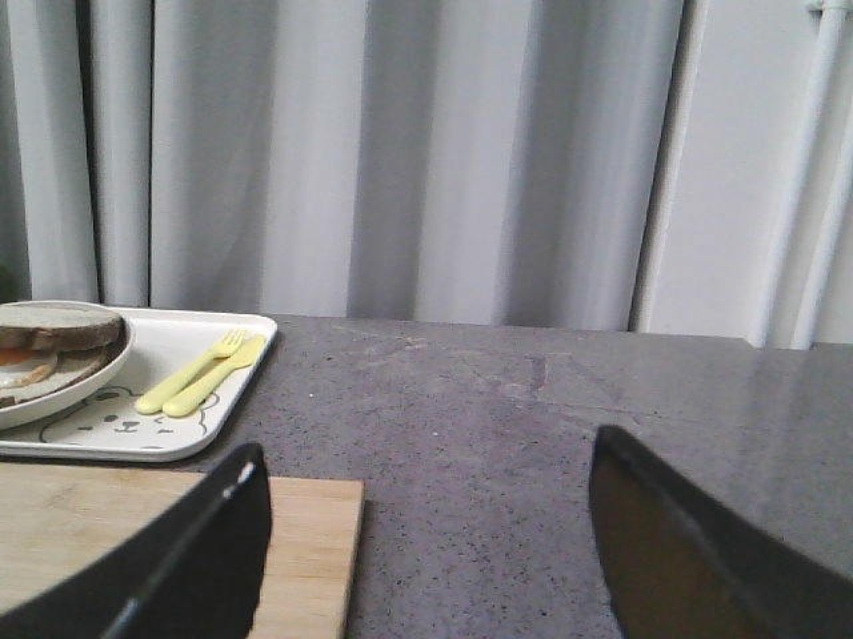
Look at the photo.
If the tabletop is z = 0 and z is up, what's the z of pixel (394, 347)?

approx. 0.000m

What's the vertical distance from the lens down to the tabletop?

approx. 0.259m

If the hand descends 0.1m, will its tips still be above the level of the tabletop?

yep

